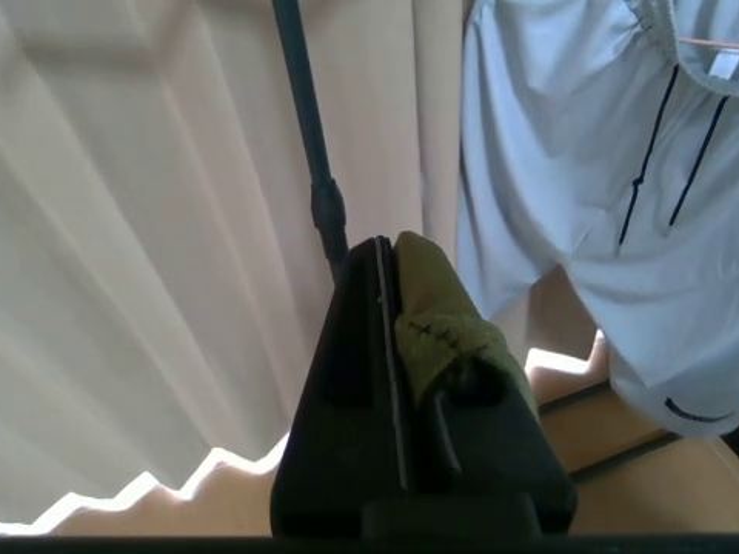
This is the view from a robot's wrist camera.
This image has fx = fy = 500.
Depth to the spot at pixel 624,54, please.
Its depth is about 0.538 meters.
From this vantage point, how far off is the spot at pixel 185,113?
Approximately 0.610 meters.
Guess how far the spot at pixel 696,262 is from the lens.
That's 0.632 meters.
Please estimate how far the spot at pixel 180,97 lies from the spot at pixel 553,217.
Approximately 0.512 meters.
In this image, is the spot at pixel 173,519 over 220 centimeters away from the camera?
no
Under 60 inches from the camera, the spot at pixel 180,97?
yes
